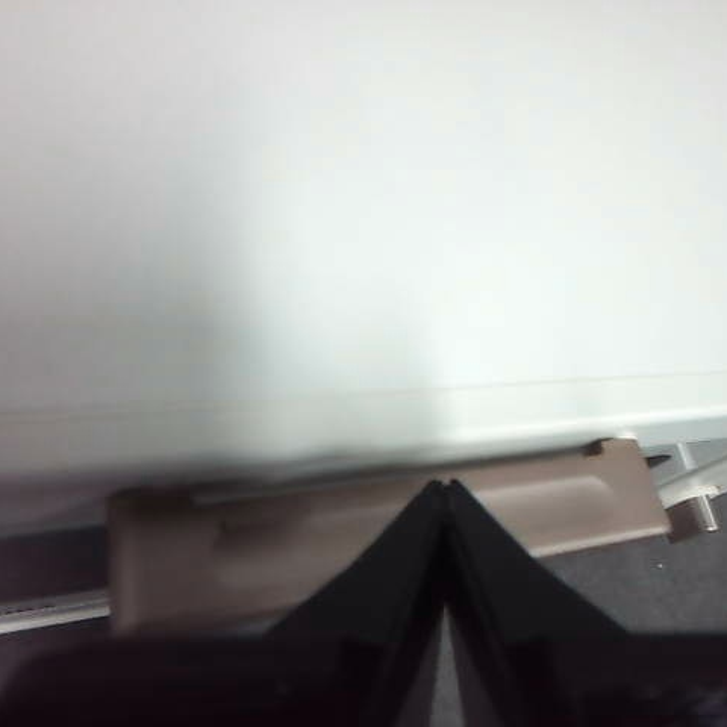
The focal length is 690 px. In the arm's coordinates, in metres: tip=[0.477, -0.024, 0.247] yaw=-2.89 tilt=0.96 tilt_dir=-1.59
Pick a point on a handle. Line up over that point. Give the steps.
Handle: pixel (299, 544)
Going straight down, the gripper lands at: (405, 567)
Error right in the picture ≈ -0.020 m
Error up in the picture ≈ 0.005 m
Picture right, in the arm's axes = (cos(yaw), sin(yaw)) = (cos(-2.89), sin(-2.89)) = (-0.969, -0.249)
Picture up, in the arm's axes = (-sin(yaw), cos(yaw)) = (0.249, -0.969)
Move = error right × picture right + error up × picture up = -0.020 × (-0.969, -0.249) + 0.005 × (0.249, -0.969) = (0.021, 0.000) m
New position = tip + move = (0.477, -0.024) + (0.021, 0.000) = (0.498, -0.024) m
Length of the move = √(0.021² + 0.000²) = 0.021 m
Already lined up (within 0.02 m)? 0.021 ≥ 0.02, so no
